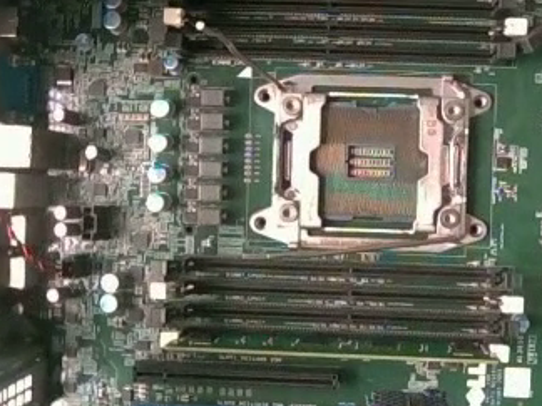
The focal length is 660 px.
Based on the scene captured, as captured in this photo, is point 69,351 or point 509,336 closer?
point 509,336

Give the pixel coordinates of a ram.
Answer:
[311, 350]

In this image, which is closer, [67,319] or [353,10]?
[353,10]

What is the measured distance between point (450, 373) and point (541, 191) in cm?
9.0

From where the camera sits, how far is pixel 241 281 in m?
0.296

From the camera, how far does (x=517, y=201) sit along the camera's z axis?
0.277 m

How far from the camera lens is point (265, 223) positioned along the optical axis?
0.978 feet

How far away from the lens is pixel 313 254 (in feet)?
0.959

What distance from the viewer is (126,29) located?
1.002 ft

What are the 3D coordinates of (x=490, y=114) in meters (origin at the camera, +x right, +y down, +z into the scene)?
(0.096, -0.039, 0.279)

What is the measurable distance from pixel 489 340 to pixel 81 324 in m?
0.183

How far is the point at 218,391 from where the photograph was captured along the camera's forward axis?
11.95 inches

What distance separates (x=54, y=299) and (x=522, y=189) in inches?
8.28

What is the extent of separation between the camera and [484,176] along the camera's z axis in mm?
280

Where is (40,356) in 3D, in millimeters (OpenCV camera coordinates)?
(-101, 69, 312)

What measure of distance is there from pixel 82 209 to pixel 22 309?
0.053 m

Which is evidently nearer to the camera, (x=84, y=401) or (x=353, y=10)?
(x=353, y=10)

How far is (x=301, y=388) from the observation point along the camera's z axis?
29.7 cm
